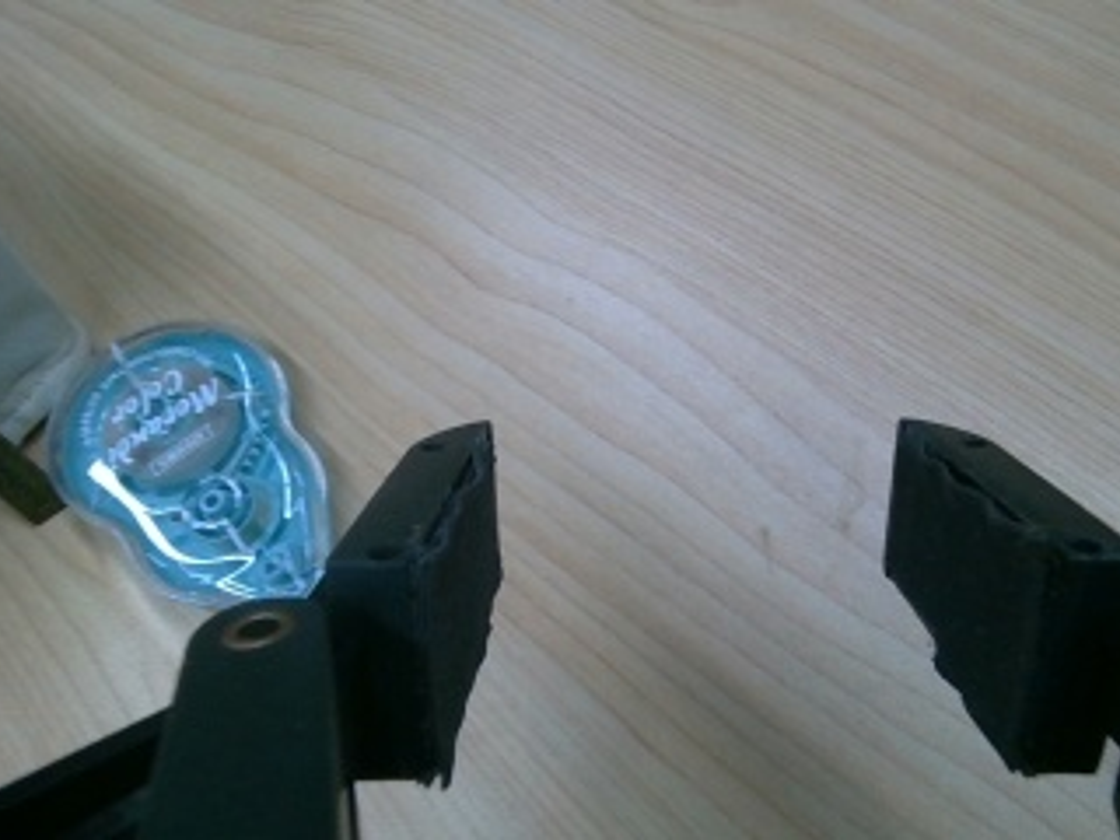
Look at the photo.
gripper opening for the correction tape dispenser at pixel [183, 463]:
6 cm
the correction tape dispenser at pixel [183, 463] distance to camera:
16 cm
